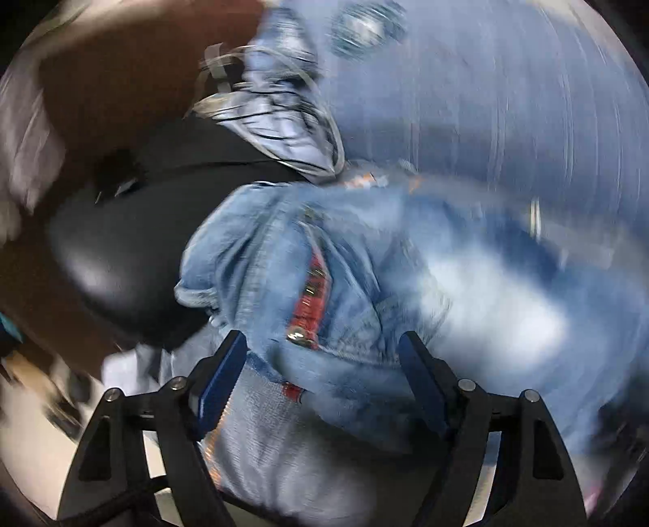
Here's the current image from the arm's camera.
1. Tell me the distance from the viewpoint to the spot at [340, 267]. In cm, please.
16 cm
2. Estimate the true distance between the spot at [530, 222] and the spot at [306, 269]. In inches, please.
13 in
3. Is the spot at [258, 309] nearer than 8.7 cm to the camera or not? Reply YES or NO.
NO
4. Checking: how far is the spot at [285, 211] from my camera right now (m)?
0.20 m
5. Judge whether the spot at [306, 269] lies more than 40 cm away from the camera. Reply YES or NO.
NO
